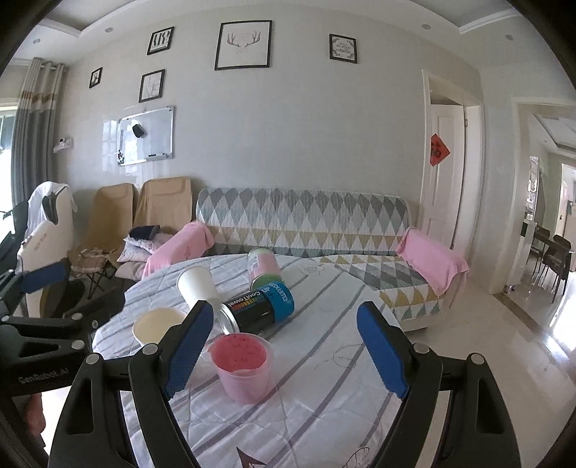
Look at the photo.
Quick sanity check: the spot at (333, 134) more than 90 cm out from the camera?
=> Yes
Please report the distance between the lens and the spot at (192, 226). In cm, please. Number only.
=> 133.3
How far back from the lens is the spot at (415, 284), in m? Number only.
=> 1.097
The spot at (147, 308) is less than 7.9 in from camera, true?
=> No
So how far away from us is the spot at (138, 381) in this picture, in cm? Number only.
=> 5.2
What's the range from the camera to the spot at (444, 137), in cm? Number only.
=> 191.4
